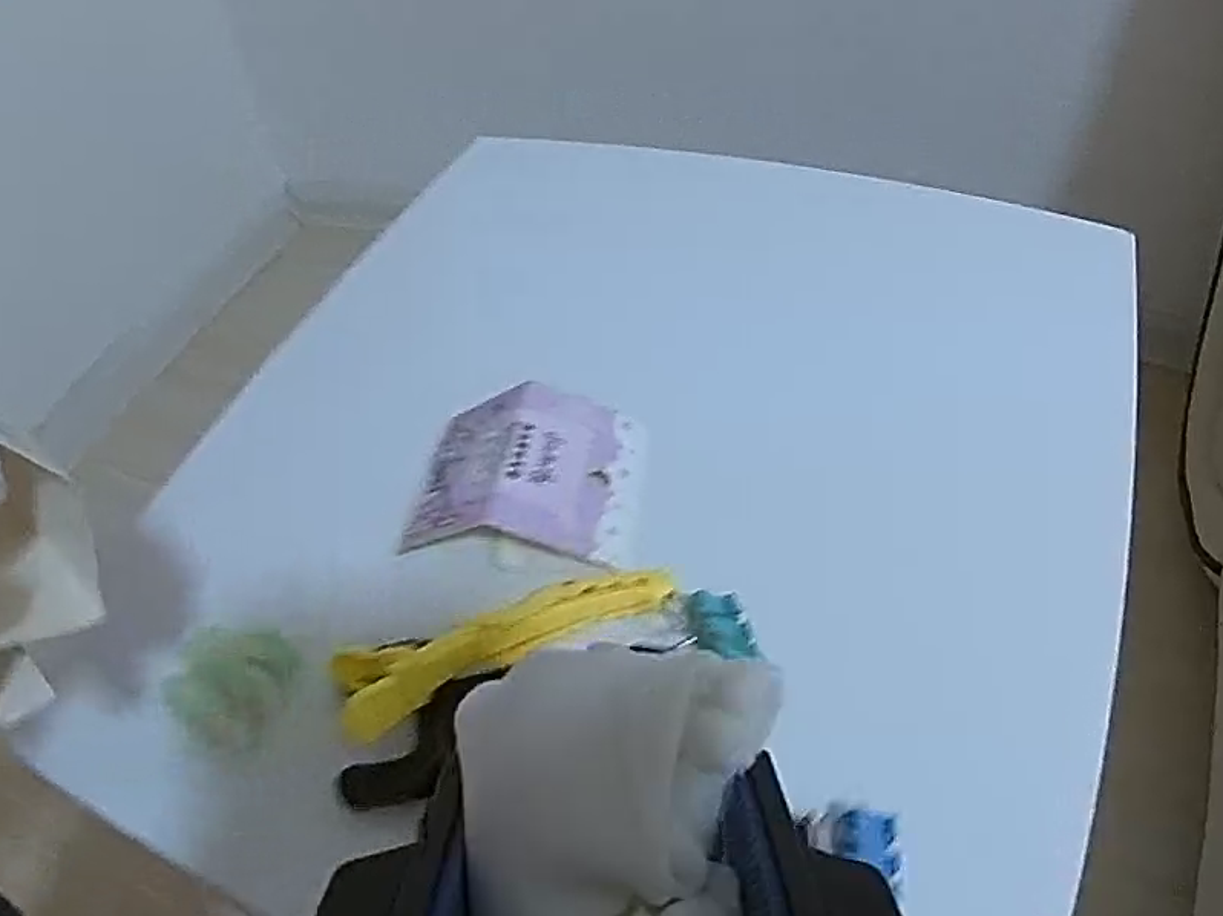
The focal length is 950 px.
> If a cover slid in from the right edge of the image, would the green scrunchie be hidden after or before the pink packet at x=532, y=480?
after
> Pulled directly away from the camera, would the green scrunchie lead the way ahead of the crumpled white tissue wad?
yes
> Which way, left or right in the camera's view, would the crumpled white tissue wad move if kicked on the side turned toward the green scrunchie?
right
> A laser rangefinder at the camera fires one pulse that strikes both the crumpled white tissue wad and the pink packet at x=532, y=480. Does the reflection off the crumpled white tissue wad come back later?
no
